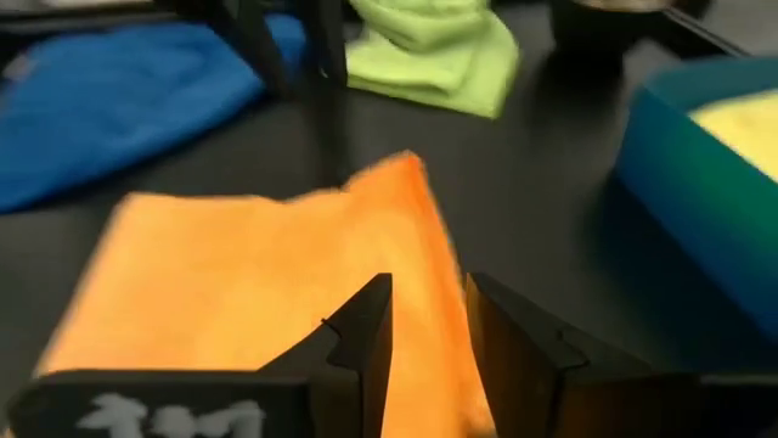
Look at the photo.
<question>how much to move the arm left or right and up or down so it lines up with the lime green towel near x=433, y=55</question>
<answer>Jog 29 millimetres right and 72 millimetres up.</answer>
<question>Sideways move to line up with the orange cloth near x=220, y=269, please.</question>
<answer>105 millimetres left, approximately.</answer>
<question>Would the lime green towel remain out ahead of the end effector after it moves 200 millimetres forward?</question>
<answer>Yes.</answer>
<question>How far does the camera sit from the orange cloth?</question>
<answer>It's about 218 millimetres away.</answer>
